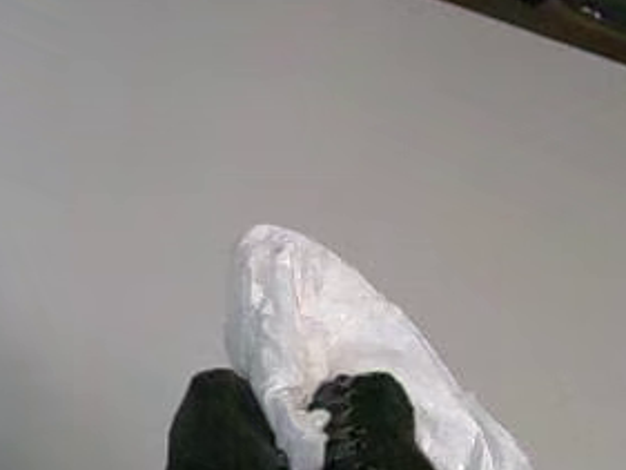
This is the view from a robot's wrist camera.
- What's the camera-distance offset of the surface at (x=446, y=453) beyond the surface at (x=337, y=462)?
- 34 mm
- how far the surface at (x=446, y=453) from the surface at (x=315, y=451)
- 35 mm
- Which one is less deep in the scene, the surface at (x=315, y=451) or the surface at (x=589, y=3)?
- The surface at (x=315, y=451)
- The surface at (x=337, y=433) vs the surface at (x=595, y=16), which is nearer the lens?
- The surface at (x=337, y=433)
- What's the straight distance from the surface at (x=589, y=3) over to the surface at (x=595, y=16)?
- 27 mm
